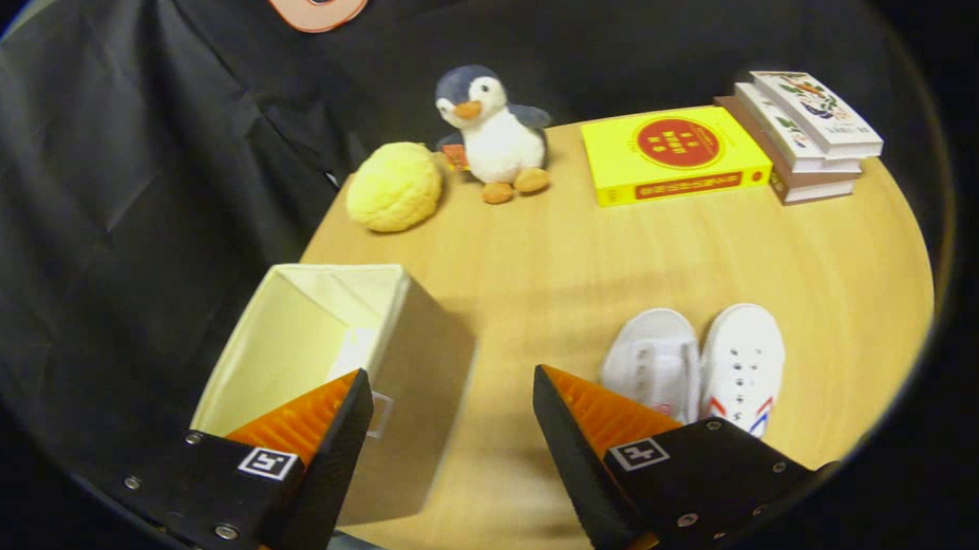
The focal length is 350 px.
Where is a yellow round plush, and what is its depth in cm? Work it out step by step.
Position in the image: (398, 181)
Endpoints: (349, 187), (441, 187)
Size in the image = 441 - 349 = 92 px
Real size ≈ 14.1 cm
Depth = focal length × real size / size in the image = 350 × 14.1 / 92 = 53.6 cm
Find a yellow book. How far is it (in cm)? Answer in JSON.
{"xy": [680, 152], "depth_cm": 37.6}
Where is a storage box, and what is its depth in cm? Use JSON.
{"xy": [337, 318], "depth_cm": 40.8}
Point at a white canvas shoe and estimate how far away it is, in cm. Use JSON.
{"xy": [652, 368], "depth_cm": 24.2}
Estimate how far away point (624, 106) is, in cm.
57.4
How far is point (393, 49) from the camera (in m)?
0.639
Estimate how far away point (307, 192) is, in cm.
96.3
